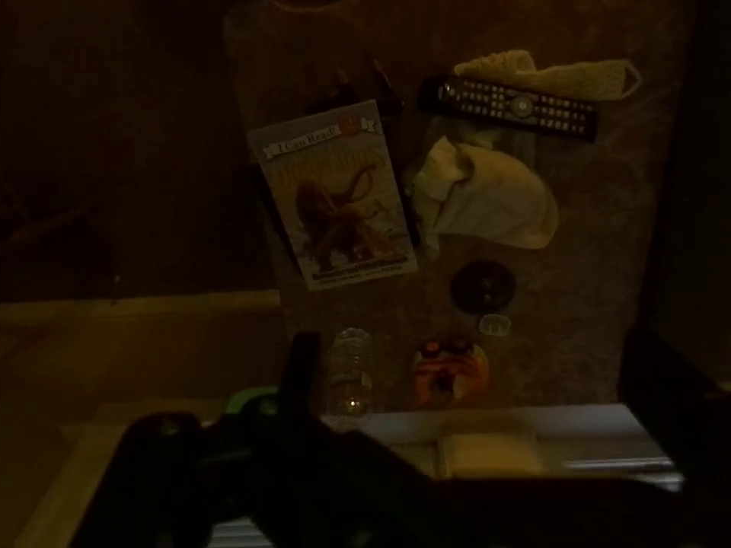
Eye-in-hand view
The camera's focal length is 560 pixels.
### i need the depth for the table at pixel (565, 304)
It's 0.82 m away.

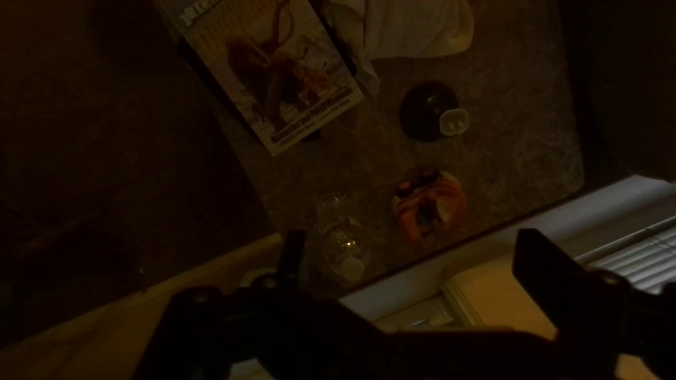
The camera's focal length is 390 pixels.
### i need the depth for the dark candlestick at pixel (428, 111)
It's 0.58 m away.

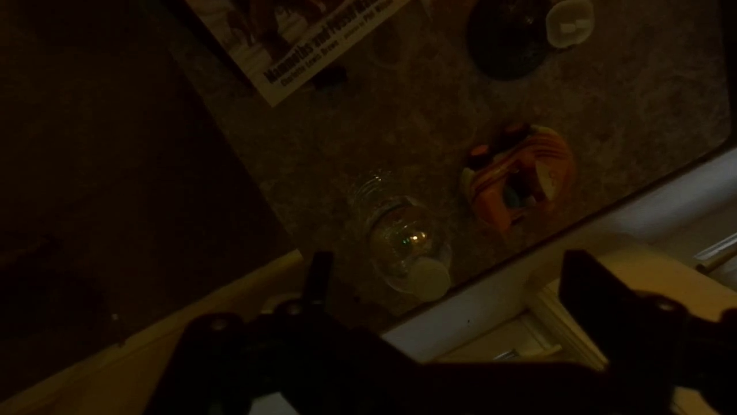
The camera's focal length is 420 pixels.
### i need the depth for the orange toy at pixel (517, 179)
It's 0.42 m away.

